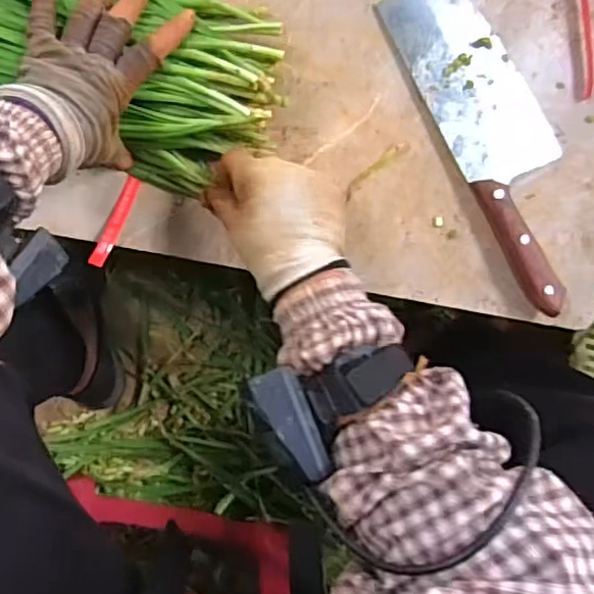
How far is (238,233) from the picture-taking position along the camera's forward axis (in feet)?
1.38

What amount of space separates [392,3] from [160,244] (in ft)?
0.89

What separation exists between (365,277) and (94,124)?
246 millimetres

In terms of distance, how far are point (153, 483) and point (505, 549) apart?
1.816 ft

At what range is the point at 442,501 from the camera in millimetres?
338

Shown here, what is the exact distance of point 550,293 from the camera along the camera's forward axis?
20.17 inches

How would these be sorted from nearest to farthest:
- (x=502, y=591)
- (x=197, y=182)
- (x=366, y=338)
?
1. (x=502, y=591)
2. (x=366, y=338)
3. (x=197, y=182)

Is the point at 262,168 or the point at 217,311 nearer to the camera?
the point at 262,168

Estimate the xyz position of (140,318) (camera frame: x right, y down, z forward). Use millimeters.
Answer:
(-210, 26, 779)

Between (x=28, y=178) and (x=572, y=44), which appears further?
(x=572, y=44)

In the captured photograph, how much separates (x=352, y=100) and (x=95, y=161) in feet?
0.72

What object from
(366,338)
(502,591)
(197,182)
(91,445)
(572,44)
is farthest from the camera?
(91,445)

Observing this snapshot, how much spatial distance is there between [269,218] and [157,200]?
0.404ft

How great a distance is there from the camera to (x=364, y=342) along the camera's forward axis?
37.8cm

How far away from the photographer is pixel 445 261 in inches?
20.56

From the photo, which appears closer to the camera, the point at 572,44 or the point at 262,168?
the point at 262,168

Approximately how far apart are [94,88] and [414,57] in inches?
10.35

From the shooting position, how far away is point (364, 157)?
1.651ft

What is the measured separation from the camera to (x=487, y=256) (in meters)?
0.53

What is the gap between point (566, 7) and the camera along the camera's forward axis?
515 mm

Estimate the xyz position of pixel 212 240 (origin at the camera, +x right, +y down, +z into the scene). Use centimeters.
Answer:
(-7.1, -4.8, 48.6)

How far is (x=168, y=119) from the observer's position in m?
0.44

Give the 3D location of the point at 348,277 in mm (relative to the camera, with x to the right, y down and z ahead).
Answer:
(30, -15, 409)
